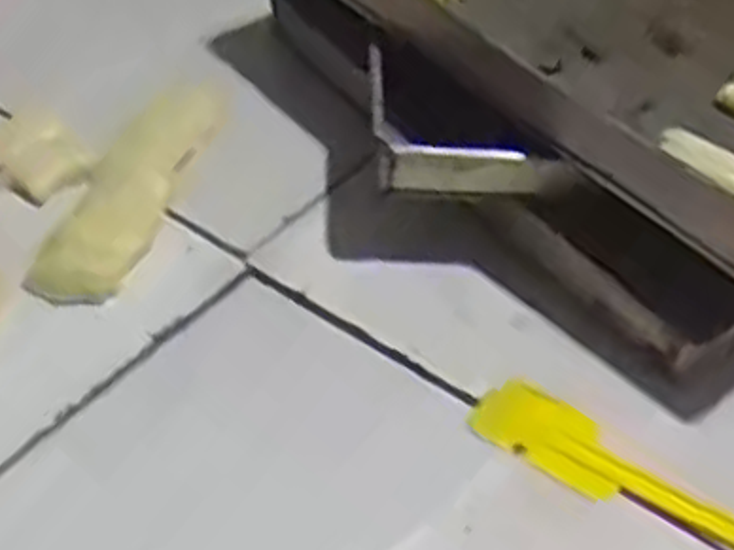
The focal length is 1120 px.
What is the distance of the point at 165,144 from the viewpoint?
796mm

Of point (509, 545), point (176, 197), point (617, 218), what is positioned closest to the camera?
point (509, 545)

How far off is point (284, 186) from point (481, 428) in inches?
9.33

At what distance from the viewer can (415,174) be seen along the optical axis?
70.4 cm

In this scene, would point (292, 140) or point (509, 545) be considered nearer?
point (509, 545)

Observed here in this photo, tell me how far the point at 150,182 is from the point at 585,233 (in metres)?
0.298

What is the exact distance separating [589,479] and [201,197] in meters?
0.328

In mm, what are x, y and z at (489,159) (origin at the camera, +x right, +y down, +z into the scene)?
(73, -69, 680)

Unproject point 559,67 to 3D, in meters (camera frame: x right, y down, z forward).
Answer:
(0.129, -0.139, 0.763)

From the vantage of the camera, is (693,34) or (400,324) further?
(693,34)

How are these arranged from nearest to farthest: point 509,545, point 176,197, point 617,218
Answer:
point 509,545 < point 617,218 < point 176,197

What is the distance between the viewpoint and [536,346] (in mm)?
702

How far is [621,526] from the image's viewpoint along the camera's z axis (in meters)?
0.601

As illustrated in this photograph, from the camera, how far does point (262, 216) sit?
2.528 ft

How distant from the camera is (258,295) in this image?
2.383 ft

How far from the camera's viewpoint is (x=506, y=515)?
0.597m

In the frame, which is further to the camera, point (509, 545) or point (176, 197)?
point (176, 197)

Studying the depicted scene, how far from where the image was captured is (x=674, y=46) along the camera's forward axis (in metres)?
0.791

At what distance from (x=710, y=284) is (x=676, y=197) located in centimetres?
5.6

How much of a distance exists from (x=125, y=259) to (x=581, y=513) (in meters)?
0.337

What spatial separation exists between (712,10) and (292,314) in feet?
1.205

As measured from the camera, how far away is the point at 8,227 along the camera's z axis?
758 mm

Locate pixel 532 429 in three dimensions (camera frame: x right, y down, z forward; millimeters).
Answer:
(96, 90, 648)
